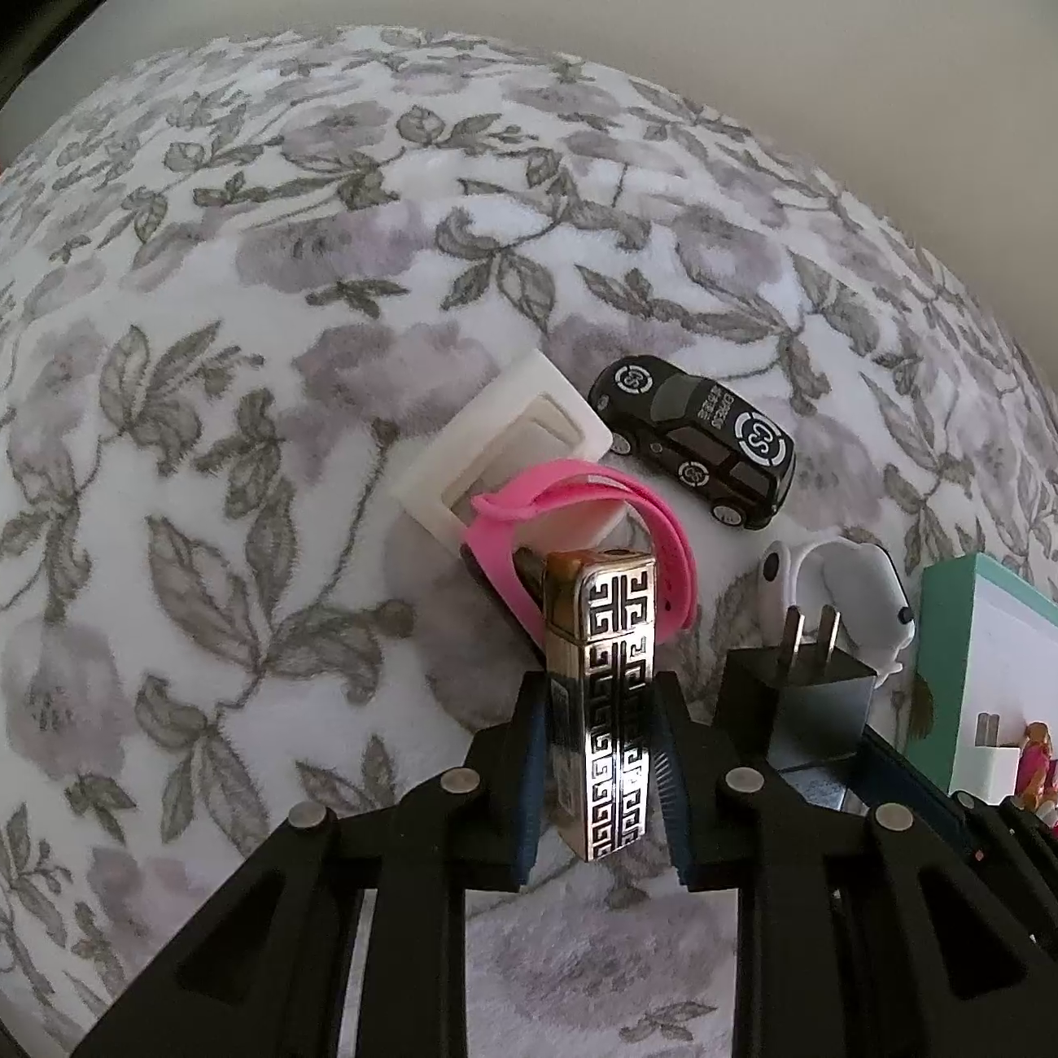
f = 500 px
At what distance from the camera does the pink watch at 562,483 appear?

11.0 cm

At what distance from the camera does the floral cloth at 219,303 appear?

12.7 cm

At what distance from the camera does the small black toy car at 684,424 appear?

14.2 cm

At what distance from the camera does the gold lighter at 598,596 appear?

10.0 cm

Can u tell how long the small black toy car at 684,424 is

7.0 cm

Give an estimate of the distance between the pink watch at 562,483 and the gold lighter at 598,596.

2.8 cm

